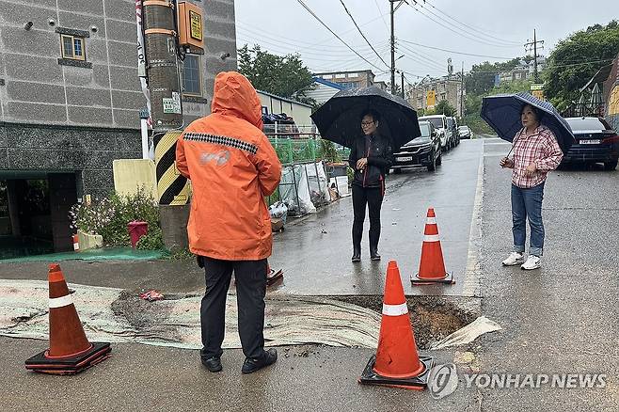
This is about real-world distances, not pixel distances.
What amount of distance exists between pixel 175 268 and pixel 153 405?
142 inches

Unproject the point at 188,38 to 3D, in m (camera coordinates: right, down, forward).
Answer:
(-1.68, -2.34, 7.20)

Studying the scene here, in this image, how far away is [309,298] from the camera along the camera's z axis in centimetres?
518

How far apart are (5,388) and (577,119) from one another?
15952 mm

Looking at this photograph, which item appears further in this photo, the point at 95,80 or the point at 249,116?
the point at 95,80

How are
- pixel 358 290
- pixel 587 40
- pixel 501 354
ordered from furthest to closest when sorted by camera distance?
pixel 587 40
pixel 358 290
pixel 501 354

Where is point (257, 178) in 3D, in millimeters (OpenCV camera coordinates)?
(-371, -197, 3674)

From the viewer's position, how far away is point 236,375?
3.64 m

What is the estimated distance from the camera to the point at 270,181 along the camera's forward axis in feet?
12.1

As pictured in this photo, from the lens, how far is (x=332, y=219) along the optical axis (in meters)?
10.5

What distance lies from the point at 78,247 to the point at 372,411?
313 inches

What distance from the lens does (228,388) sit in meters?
3.46

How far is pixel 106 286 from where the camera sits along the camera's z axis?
6.07 metres

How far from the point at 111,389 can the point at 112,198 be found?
6405mm

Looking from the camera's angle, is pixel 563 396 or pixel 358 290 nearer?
pixel 563 396

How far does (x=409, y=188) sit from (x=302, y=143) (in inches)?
137

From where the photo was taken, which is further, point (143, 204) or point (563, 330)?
point (143, 204)

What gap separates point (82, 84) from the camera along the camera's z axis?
11398 millimetres

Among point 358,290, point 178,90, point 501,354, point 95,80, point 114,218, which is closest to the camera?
point 501,354

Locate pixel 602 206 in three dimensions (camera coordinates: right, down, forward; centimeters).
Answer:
(518, 1, 916)

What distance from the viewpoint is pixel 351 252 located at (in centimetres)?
725

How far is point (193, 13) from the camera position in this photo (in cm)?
726

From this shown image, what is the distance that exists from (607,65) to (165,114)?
36.0 m
